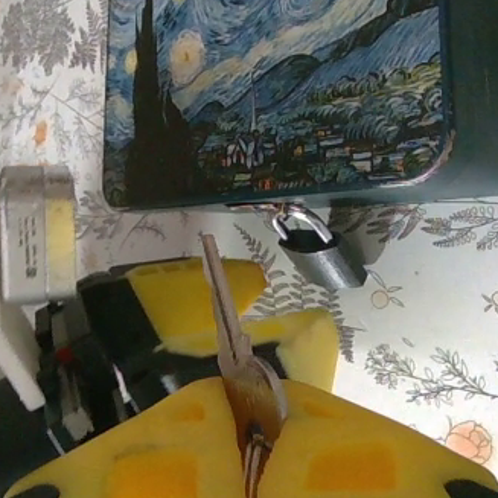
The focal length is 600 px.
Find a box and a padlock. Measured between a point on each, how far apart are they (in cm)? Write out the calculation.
Box: pixel (322, 26), depth ≈ 19.3 cm
Padlock: pixel (319, 252), depth ≈ 24.9 cm
Offset in the image plane ≈ 7.9 cm
Depth offset = 24.9 - 19.3 = 5.6 cm
Total distance = √(offset in the image plane² + depth offset²) = √(7.9² + 5.6²) = 9.7 cm
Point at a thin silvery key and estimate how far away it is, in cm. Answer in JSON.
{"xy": [255, 389], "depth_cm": 8.2}
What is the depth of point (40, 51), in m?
0.51
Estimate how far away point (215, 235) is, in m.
0.34
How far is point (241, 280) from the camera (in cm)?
27.8
